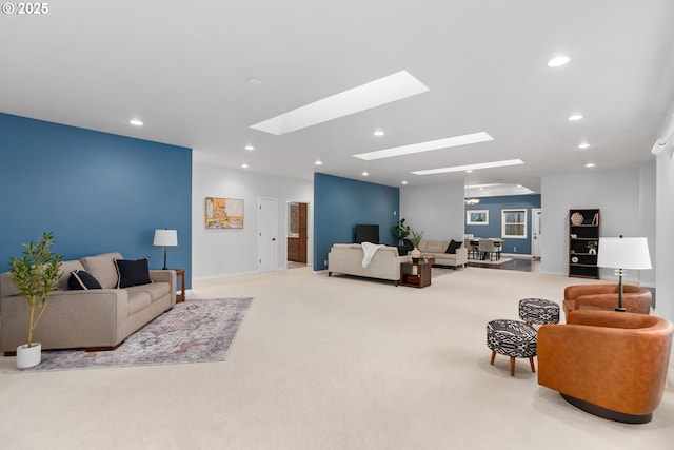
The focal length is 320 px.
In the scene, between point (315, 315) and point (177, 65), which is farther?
point (315, 315)

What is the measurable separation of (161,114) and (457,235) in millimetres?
9187

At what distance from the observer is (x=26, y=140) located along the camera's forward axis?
422 centimetres

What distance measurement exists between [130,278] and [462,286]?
20.2 ft

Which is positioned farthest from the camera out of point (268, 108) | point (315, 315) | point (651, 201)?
point (651, 201)

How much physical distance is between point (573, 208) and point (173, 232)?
943 cm

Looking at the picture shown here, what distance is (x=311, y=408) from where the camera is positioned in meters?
2.29

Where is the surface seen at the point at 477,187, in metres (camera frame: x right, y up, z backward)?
(5.54, 1.49, -12.65)

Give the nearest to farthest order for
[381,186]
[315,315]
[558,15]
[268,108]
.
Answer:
[558,15] < [268,108] < [315,315] < [381,186]

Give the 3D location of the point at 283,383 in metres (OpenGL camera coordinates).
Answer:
(-0.44, -1.31, -2.66)

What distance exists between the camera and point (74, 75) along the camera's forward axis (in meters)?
3.04

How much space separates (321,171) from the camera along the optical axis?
842cm

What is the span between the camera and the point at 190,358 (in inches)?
124

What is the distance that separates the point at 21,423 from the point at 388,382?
101 inches

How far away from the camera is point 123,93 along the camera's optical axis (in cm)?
345

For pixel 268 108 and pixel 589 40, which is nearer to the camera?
pixel 589 40

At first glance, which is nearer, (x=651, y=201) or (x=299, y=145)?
(x=299, y=145)

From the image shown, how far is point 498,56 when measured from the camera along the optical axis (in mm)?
2615

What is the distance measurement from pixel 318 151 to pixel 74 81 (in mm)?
3699

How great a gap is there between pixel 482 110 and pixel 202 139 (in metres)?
4.23

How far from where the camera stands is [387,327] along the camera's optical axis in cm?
414

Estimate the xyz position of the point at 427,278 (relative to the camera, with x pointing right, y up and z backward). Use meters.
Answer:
(1.95, -1.16, -6.95)

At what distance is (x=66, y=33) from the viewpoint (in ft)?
7.78
